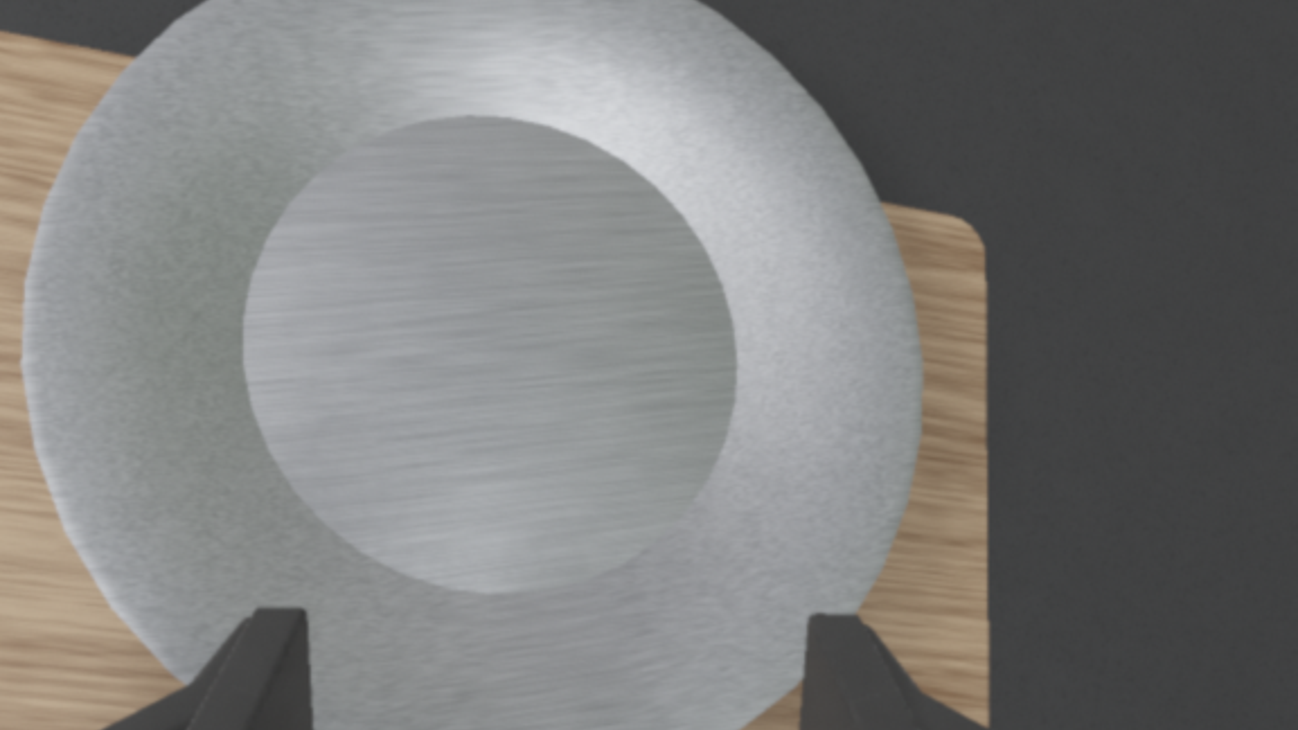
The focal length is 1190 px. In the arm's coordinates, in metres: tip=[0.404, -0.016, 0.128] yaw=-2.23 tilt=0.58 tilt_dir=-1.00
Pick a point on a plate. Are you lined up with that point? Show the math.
Plate: pixel (476, 357)
Where the gripper would land: (418, 708)
Gap right in the picture ≈ 0.013 m
Gap up in the picture ≈ 0.099 m
Picture right, in the arm's axes = (cos(yaw), sin(yaw)) = (cos(-2.23), sin(-2.23)) = (-0.612, -0.790)
Picture up, in the arm's axes = (-sin(yaw), cos(yaw)) = (0.790, -0.612)
Move = gap right × picture right + gap up × picture up = 0.013 × (-0.612, -0.790) + 0.099 × (0.790, -0.612) = (0.070, -0.071) m
Goal = tip + move = (0.404, -0.016) + (0.070, -0.071) = (0.474, -0.087) m
Distance to move = √(0.070² + (-0.071)²) = 0.100 m
Lined up (within 0.02 m)? 0.100 ≥ 0.02, so no
